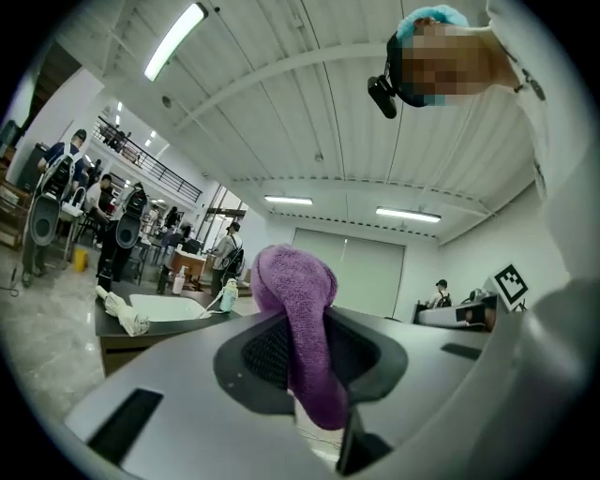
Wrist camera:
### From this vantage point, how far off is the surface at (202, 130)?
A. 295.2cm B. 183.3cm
B.

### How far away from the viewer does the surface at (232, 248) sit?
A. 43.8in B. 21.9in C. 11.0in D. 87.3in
D.

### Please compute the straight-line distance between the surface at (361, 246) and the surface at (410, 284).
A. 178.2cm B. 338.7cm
A.

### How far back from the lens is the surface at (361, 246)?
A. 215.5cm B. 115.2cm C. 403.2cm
C.

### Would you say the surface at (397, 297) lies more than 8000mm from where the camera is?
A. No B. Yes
A.

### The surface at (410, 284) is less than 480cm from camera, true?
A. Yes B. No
A.

